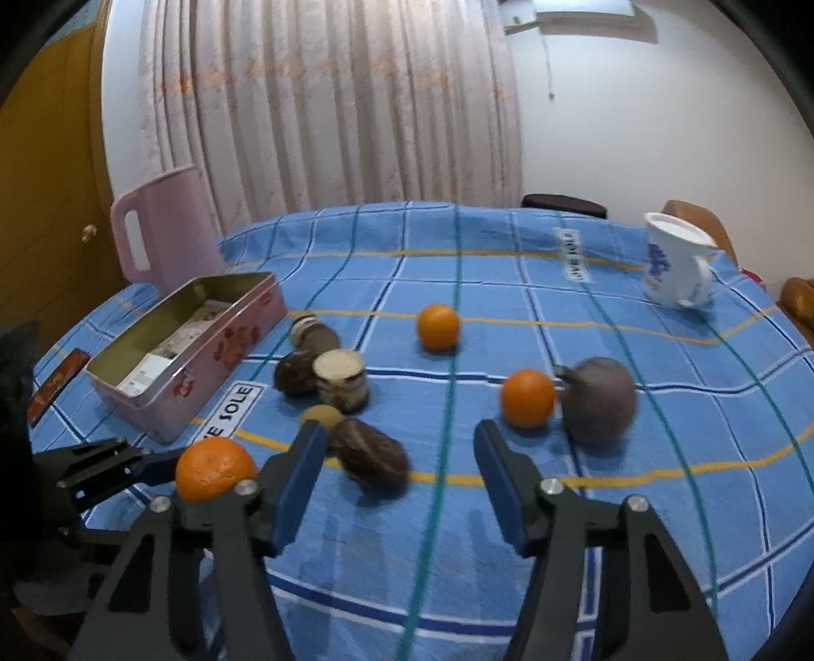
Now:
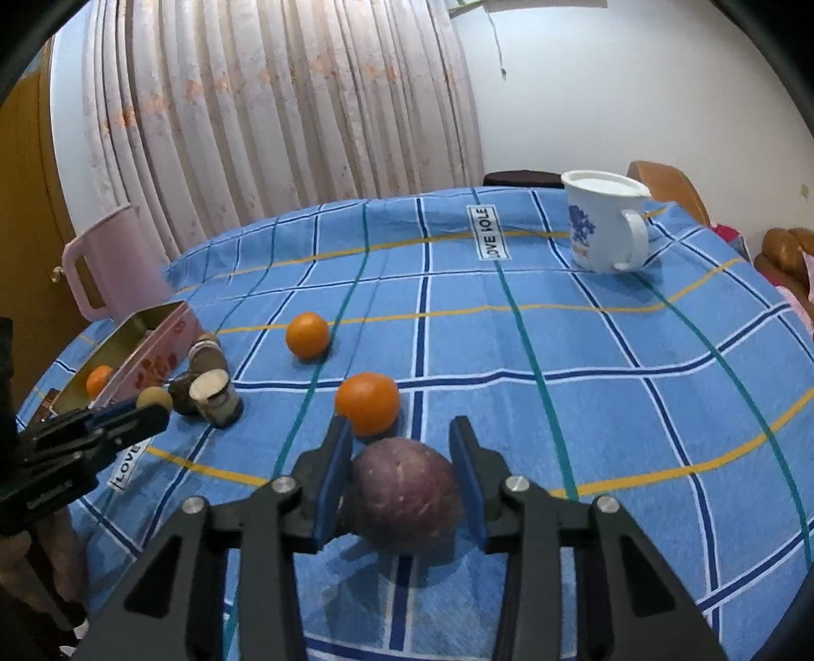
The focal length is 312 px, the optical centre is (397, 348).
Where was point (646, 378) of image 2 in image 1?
[713, 395]
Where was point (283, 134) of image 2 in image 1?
[337, 128]
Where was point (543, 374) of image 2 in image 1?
[648, 386]
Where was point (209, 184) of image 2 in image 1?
[259, 166]
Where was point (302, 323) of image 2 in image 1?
[436, 314]
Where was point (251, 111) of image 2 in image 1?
[309, 100]
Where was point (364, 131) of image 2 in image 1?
[415, 137]
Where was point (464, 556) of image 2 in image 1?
hidden
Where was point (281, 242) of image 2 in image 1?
[363, 231]
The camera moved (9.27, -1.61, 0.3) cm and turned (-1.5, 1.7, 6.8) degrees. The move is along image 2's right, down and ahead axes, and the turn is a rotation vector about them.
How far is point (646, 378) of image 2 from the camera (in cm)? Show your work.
Same point in image 1: (713, 395)
Lens distortion: too large to triangulate
Depth ≈ 15.6 cm
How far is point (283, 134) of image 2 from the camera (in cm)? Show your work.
Same point in image 1: (337, 128)
Lens distortion: too large to triangulate
Depth ≈ 105.5 cm
